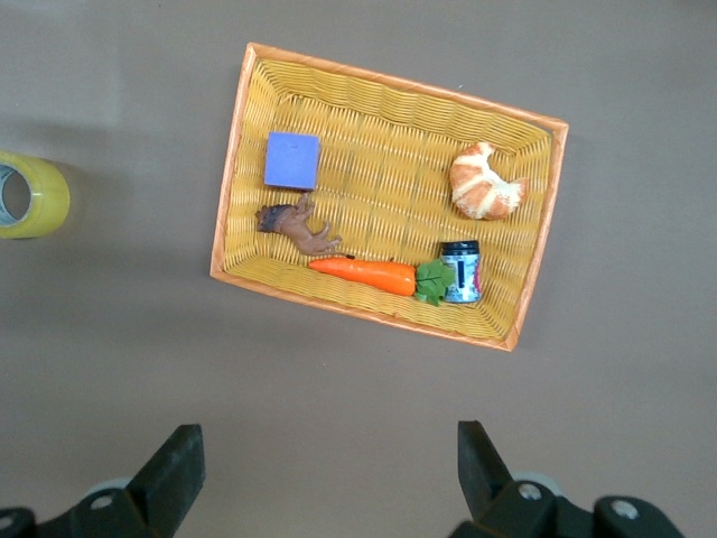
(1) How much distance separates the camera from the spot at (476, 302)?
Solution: 59.1 centimetres or so.
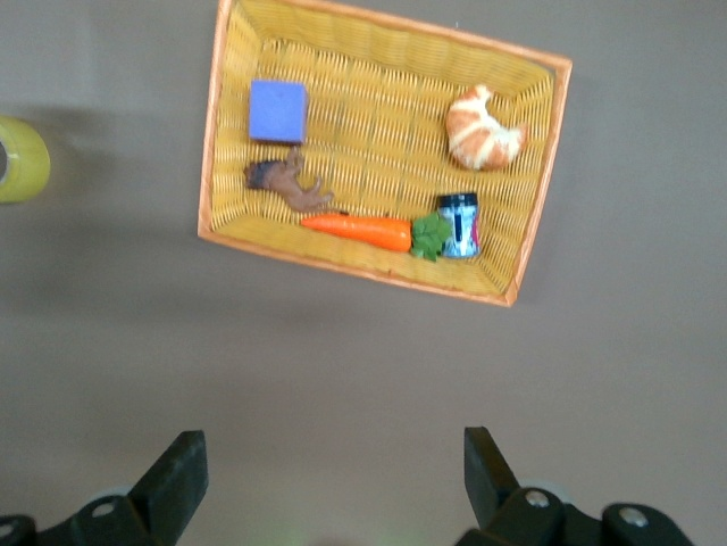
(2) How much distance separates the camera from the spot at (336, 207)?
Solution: 57.0 centimetres or so.
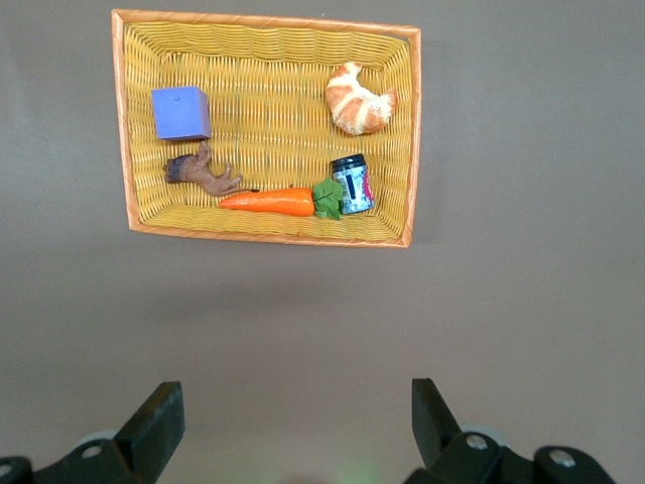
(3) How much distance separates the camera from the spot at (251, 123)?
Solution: 57.1 centimetres or so.
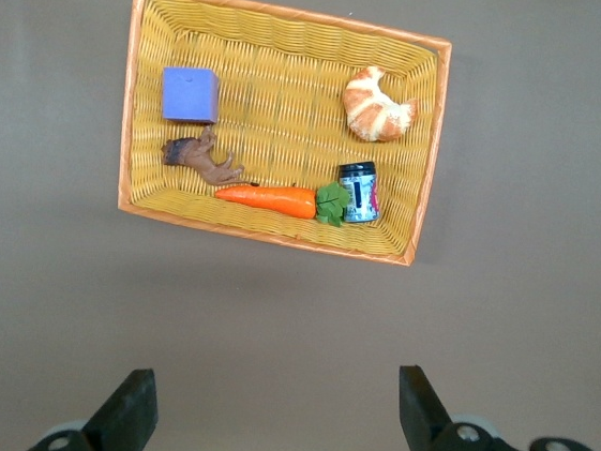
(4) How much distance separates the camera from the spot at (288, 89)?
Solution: 57.0 centimetres or so.
